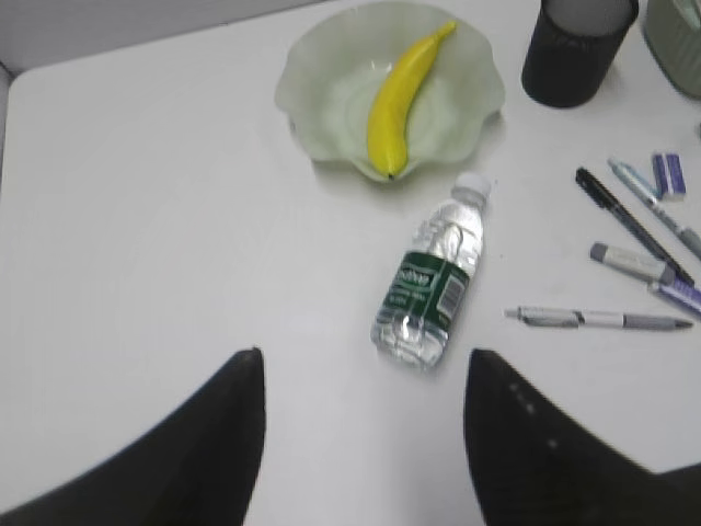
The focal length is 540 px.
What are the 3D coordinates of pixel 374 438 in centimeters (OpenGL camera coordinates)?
(1.9, -15.9, -43.7)

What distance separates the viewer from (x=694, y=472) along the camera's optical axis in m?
0.417

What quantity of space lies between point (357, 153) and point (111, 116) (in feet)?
0.932

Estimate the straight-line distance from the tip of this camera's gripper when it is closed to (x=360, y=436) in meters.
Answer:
0.342

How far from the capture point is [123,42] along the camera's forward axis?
0.632 meters

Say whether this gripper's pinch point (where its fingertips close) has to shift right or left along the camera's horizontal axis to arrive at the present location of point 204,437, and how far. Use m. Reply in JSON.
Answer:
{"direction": "left", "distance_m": 0.025}

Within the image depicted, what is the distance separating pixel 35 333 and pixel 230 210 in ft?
0.690

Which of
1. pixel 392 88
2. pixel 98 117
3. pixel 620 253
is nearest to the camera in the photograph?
pixel 620 253

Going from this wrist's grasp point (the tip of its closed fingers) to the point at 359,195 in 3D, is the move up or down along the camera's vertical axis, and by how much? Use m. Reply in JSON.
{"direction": "up", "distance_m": 0.081}

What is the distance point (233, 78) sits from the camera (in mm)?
611

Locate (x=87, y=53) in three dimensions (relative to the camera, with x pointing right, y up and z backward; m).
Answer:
(-0.309, 0.221, -0.637)

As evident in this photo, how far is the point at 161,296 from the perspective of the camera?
50.8cm

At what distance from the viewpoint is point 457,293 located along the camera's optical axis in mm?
440

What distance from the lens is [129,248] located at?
0.532 m

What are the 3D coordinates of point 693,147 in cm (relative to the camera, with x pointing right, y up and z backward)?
(32.9, 9.0, -52.1)

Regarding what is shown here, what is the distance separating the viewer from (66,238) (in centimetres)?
54.4

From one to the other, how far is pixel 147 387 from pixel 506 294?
1.067 feet

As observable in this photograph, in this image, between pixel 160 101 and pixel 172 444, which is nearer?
pixel 172 444

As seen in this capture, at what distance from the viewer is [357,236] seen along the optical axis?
51.5 centimetres

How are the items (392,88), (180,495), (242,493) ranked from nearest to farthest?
(180,495) < (242,493) < (392,88)

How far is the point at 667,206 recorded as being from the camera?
0.499 m

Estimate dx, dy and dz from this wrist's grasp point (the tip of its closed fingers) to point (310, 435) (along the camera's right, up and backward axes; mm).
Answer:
(-36, -124, -323)

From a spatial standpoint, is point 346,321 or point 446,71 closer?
point 346,321

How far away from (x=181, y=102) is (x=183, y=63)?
0.057 meters

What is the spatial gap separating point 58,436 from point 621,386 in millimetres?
469

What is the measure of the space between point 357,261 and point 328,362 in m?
0.097
